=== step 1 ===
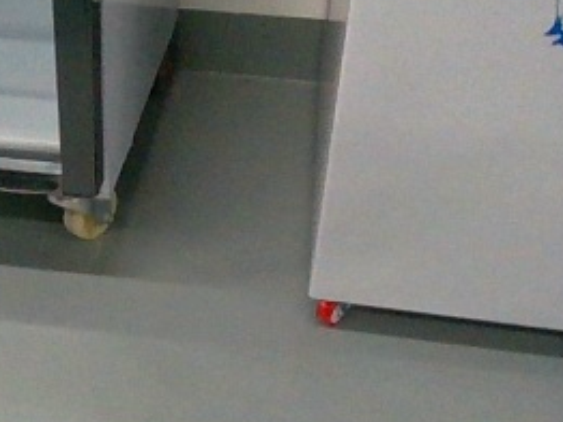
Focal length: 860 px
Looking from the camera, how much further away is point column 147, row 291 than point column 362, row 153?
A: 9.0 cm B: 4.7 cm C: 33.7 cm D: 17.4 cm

D: 17.4 cm

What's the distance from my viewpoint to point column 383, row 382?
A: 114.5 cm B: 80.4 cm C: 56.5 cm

B: 80.4 cm

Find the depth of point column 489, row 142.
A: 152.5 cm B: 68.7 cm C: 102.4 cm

B: 68.7 cm

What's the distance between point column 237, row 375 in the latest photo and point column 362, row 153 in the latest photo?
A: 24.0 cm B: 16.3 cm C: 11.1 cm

A: 24.0 cm

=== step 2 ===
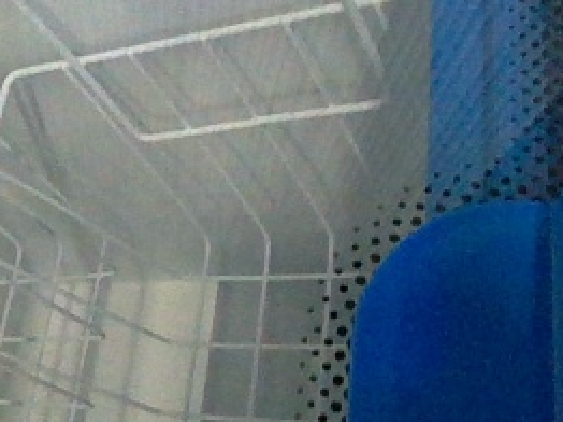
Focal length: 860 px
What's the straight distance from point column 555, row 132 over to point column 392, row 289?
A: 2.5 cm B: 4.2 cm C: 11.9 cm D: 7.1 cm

B: 4.2 cm

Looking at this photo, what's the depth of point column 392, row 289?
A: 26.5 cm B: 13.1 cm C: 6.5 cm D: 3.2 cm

B: 13.1 cm

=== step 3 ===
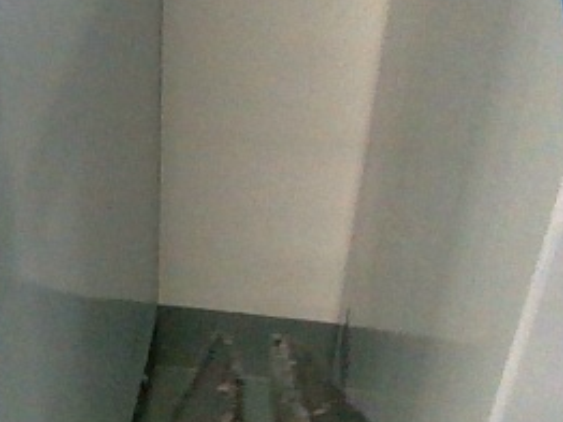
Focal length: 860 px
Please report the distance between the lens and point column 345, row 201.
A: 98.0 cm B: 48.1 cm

A: 98.0 cm

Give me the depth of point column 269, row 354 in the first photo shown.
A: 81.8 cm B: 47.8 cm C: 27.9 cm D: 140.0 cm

A: 81.8 cm

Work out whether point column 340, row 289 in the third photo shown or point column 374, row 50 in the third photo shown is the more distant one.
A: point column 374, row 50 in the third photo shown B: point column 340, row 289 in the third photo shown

B: point column 340, row 289 in the third photo shown

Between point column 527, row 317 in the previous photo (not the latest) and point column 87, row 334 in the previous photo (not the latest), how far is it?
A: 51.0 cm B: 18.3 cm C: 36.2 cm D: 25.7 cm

A: 51.0 cm

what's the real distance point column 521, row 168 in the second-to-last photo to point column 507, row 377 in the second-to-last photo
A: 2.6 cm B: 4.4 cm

B: 4.4 cm

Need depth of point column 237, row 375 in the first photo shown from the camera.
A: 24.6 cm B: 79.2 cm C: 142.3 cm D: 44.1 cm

B: 79.2 cm

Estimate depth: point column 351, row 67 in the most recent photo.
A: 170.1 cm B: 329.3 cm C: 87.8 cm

C: 87.8 cm

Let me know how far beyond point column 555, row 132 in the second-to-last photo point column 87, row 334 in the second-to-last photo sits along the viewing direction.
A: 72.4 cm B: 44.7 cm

B: 44.7 cm

